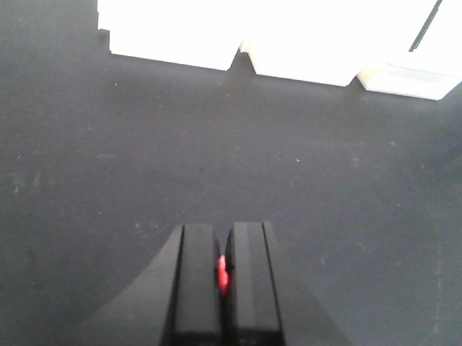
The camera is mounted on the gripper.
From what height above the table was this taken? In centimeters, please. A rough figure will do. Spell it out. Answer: Twenty-two centimetres
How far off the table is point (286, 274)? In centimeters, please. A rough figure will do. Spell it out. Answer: Fifteen centimetres
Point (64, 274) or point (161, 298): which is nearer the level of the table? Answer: Point (64, 274)
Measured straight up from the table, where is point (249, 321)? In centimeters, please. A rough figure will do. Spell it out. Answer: Fifteen centimetres
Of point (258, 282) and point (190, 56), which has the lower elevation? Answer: Point (190, 56)
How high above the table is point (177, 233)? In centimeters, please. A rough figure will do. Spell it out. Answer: Thirteen centimetres
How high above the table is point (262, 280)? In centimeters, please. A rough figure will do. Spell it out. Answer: Fifteen centimetres
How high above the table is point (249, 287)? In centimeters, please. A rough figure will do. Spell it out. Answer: Fifteen centimetres
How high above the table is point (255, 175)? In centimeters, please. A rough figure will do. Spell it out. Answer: Zero centimetres
